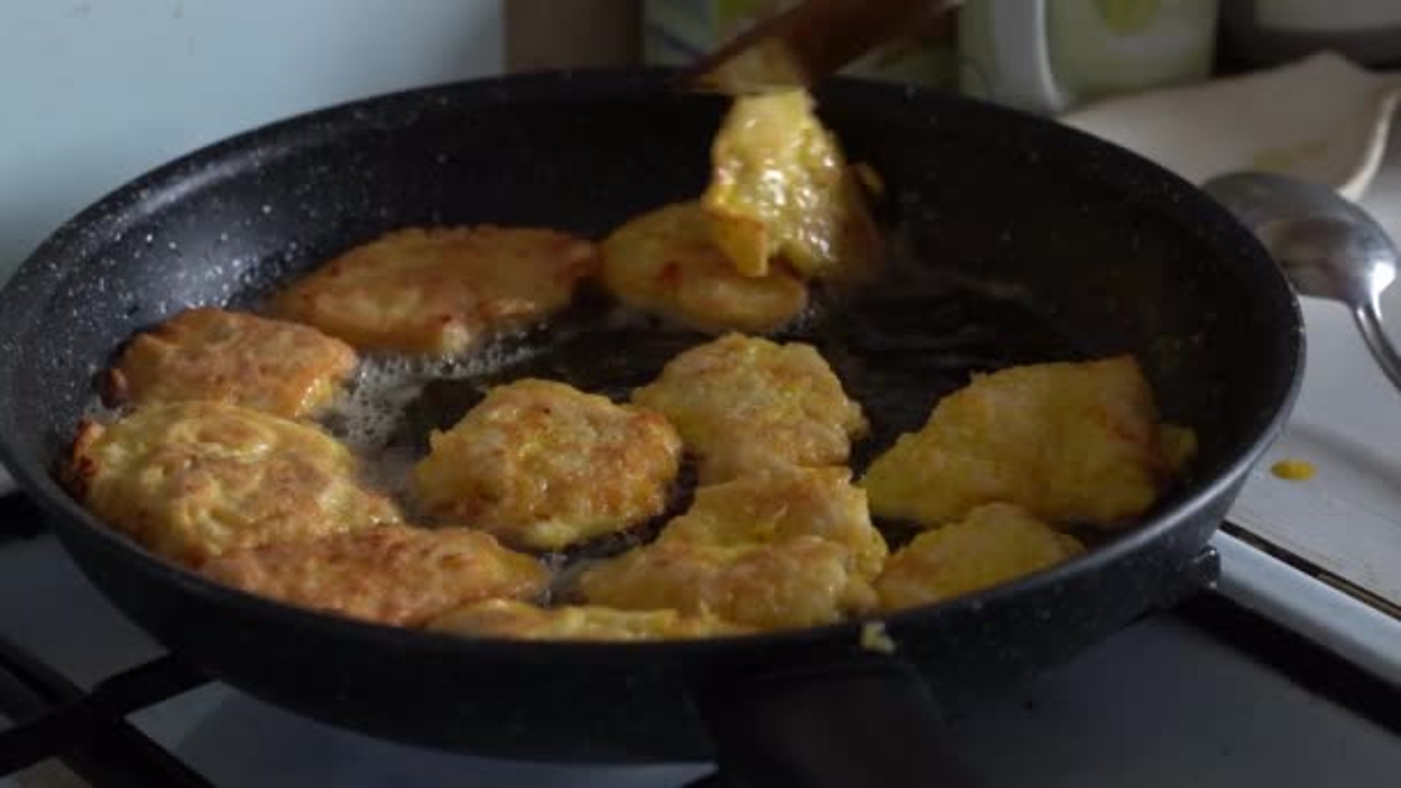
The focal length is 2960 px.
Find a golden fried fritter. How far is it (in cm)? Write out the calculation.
Pixel: (383, 572)
Opposite edges: (208, 572), (544, 572)
Span in pixels = 544 - 208 = 336 px
Real span ≈ 7.4 cm
Depth = focal length · real span / span in pixels = 2960 · 7.4 / 336 = 65.2 cm
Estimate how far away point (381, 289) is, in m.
0.79
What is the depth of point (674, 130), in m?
0.84
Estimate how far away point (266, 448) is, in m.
0.70
